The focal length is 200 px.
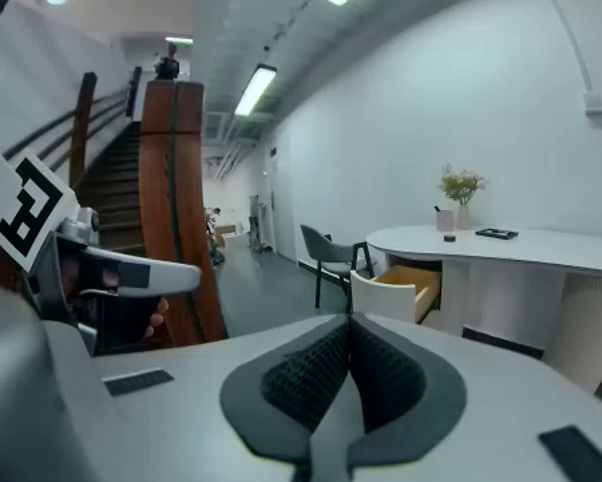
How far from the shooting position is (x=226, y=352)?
0.262 feet

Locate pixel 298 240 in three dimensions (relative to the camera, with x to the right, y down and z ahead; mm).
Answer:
(-32, -8, 3073)

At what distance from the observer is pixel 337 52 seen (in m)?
1.64

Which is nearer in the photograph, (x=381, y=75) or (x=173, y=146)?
(x=173, y=146)

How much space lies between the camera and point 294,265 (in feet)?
10.67

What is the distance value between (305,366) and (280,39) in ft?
8.43

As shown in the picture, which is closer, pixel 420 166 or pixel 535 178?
pixel 535 178

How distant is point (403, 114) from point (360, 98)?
54.9 centimetres

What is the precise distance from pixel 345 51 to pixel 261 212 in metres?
3.36

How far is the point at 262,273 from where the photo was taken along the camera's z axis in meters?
3.05

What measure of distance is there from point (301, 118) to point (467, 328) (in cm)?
292.1

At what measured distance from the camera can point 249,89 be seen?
2.11 metres

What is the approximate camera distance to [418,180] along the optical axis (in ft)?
3.88

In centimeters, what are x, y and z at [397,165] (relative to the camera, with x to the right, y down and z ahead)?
(70.6, -55.7, 131.1)

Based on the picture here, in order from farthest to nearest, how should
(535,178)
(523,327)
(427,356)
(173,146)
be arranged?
(523,327) → (535,178) → (173,146) → (427,356)

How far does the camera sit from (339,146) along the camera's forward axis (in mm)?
1887

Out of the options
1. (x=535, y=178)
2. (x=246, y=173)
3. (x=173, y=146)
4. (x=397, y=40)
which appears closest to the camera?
(x=173, y=146)

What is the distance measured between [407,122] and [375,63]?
70.3 centimetres

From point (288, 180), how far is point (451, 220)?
2.60 metres

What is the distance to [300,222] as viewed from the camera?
9.642 ft

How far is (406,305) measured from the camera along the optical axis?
1.876 ft

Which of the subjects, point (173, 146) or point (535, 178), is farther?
point (535, 178)

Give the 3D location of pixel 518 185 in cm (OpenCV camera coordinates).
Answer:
(108.6, -25.2, 63.4)
